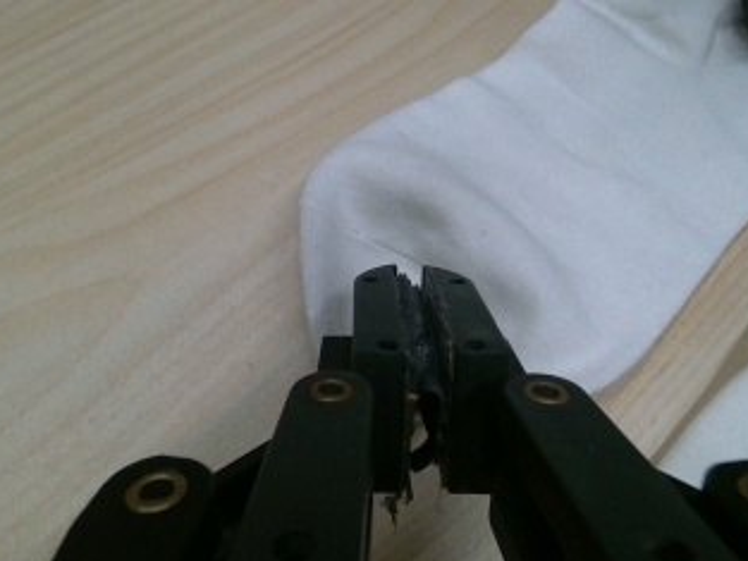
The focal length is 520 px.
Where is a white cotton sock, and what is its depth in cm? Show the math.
Position in the image: (567, 180)
Endpoints: (467, 77), (684, 299)
Apparent size = √((684 - 467)² + (299 - 77)²) = 310 px
Actual size ≈ 8.4 cm
Distance from the camera = focal length × actual size / apparent size = 520 × 8.4 / 310 = 14.1 cm
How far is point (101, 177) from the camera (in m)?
0.129
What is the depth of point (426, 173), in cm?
11.4
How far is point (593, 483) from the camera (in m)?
0.052
